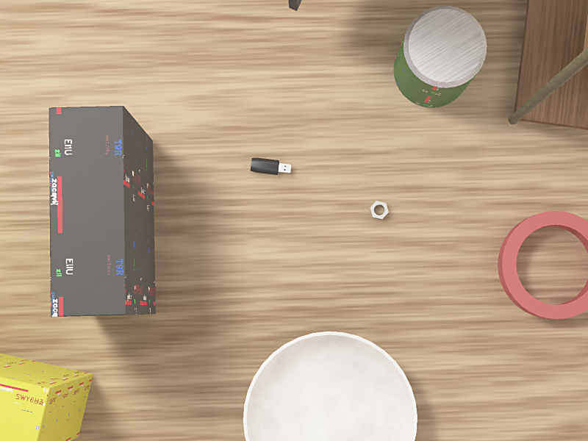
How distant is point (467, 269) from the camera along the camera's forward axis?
1107mm

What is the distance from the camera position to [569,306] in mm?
1080

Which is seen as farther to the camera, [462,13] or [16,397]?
[462,13]

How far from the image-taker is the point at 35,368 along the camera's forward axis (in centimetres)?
103.0

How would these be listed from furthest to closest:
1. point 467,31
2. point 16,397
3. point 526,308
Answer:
point 526,308 > point 467,31 > point 16,397

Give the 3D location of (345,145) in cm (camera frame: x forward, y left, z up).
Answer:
(111.6, -5.1, 7.3)

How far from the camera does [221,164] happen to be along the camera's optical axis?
111.5 centimetres

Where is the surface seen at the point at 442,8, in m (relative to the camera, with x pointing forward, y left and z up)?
(1.016, -0.131, 0.188)

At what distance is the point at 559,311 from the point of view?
3.544ft

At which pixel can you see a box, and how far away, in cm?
(101, 213), 91.6 cm

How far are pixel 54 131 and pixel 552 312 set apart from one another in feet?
1.610

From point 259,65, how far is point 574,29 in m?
0.308

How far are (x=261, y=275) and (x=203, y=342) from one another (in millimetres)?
84

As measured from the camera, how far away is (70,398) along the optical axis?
100.4 cm

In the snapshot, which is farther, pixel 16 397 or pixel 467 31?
pixel 467 31

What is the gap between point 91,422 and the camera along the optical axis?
109.6 cm

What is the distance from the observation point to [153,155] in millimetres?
1116

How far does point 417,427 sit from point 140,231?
0.328 metres
